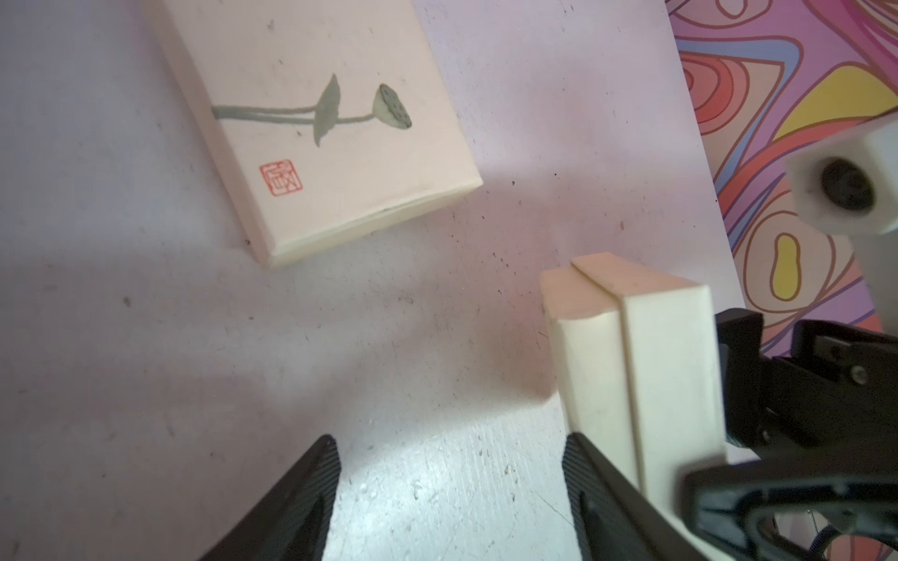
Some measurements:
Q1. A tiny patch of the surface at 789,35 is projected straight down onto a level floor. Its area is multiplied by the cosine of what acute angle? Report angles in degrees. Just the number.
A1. 88

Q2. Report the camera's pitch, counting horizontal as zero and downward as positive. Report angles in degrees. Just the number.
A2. 54

